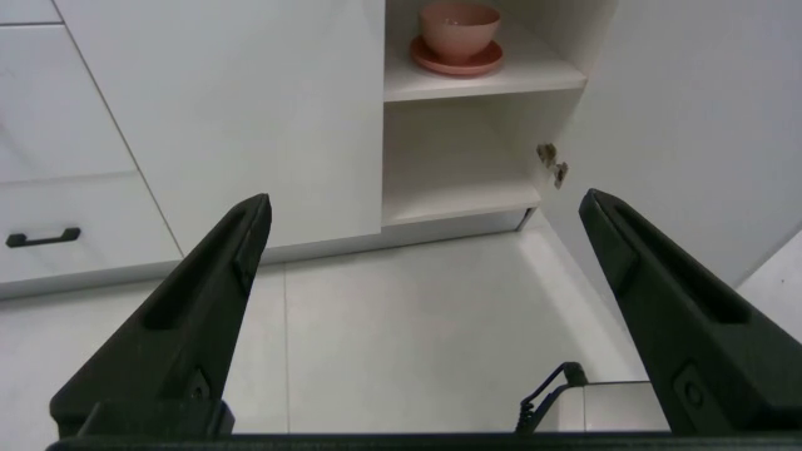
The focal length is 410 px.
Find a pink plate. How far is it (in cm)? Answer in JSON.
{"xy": [485, 60], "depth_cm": 66.5}
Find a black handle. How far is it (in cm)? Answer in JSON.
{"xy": [68, 236], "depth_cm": 62.2}
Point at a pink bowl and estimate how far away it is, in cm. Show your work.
Position in the image: (466, 35)
Edges: (421, 32), (494, 32)
Apparent size = 494 − 421 = 73 px
True size ≈ 11.6 cm
Depth = focal length × true size ÷ apparent size = 410 × 11.6 ÷ 73 = 65.2 cm
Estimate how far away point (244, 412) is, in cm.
63.6
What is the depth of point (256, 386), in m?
0.67
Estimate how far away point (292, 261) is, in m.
0.84
